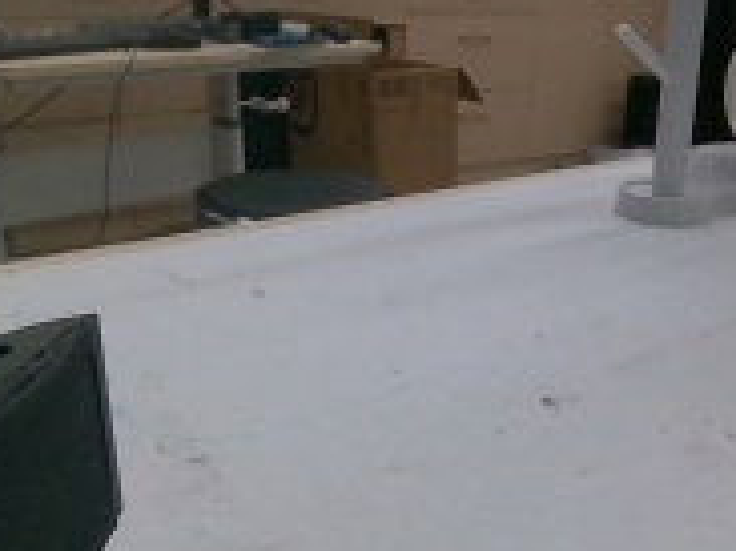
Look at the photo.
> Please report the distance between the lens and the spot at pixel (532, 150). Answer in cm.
333.5 cm.
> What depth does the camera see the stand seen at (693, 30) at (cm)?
48.2 cm.
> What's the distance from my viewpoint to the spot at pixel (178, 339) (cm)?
34.4 cm.
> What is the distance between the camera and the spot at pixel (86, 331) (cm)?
8.7 cm.
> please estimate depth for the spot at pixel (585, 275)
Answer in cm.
41.3 cm.
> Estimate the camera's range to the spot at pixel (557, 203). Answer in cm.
54.6 cm.
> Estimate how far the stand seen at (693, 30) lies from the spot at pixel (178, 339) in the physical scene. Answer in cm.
33.4 cm.
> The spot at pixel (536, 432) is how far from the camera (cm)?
27.0 cm.
